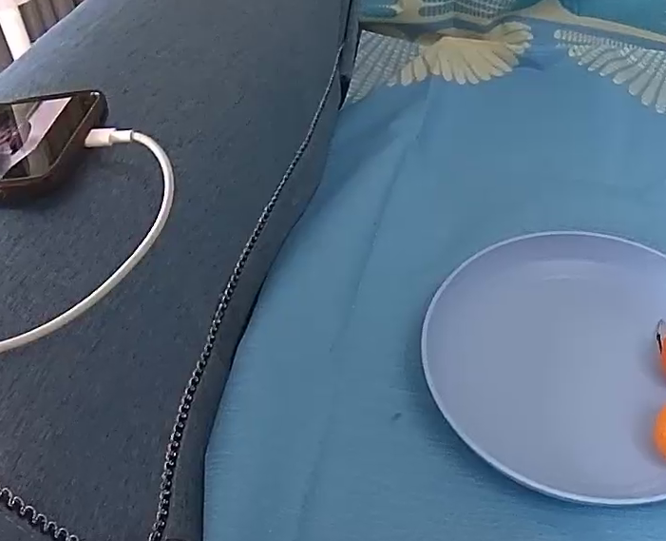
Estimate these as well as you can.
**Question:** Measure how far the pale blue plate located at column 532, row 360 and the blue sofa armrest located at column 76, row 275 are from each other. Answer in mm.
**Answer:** My estimate is 254 mm.

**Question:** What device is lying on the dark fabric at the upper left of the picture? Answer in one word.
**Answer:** Phone

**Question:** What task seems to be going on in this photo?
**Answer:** Small orange items seem to be getting picked up from or placed on a plate.

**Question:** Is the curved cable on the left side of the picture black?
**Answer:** No, the cable is white.

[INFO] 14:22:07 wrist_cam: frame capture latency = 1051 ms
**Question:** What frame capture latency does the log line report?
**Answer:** The log line reports a frame capture latency of 1051 ms.

